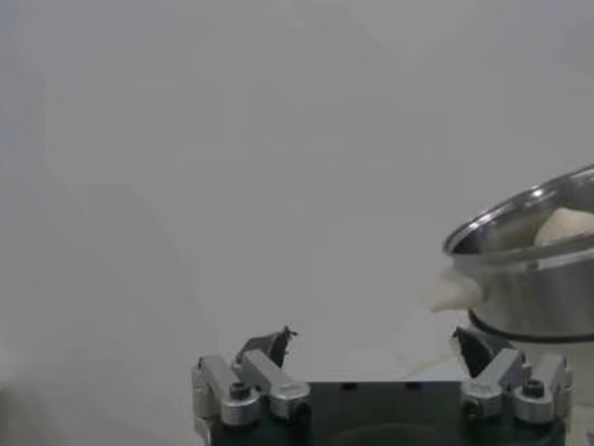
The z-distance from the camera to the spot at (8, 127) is 26 inches.
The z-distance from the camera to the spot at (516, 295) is 12 inches.
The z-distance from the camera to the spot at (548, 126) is 26 inches.
